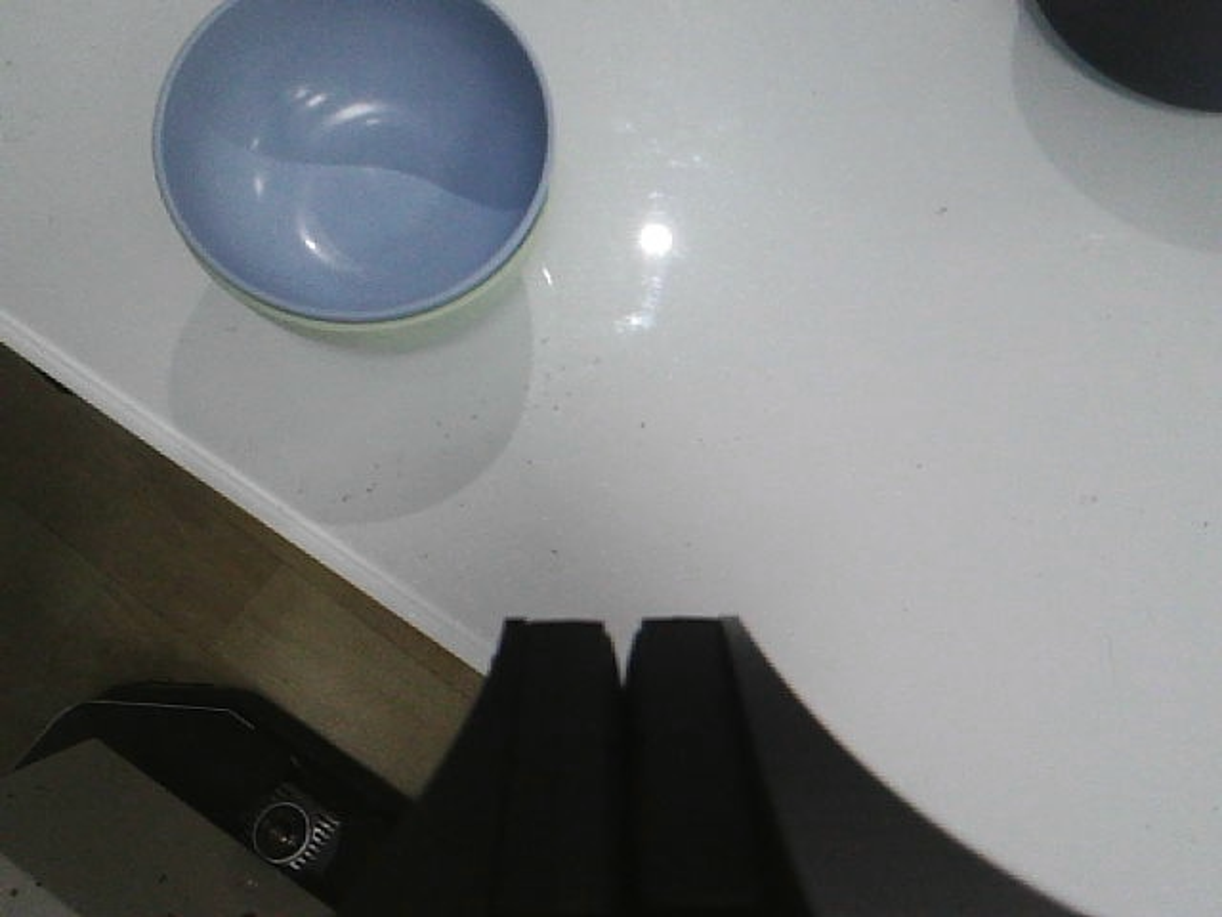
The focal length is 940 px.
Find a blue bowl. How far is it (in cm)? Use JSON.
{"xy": [354, 148], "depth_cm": 37.8}
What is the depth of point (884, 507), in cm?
36.2
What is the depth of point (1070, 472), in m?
0.372
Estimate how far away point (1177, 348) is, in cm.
39.5
